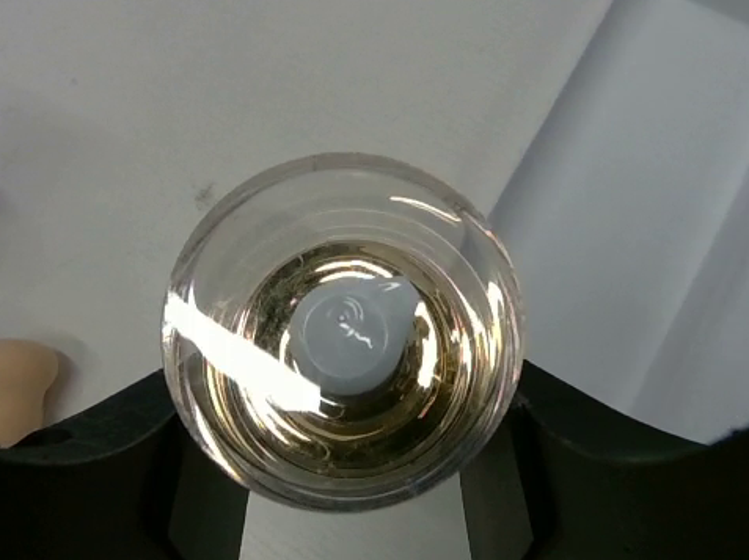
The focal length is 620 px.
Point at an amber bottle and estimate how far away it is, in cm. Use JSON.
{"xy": [346, 319], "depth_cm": 8.5}
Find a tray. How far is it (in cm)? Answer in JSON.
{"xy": [674, 178], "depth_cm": 29.3}
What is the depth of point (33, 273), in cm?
30.9
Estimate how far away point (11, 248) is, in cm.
31.4
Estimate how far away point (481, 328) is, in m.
0.090
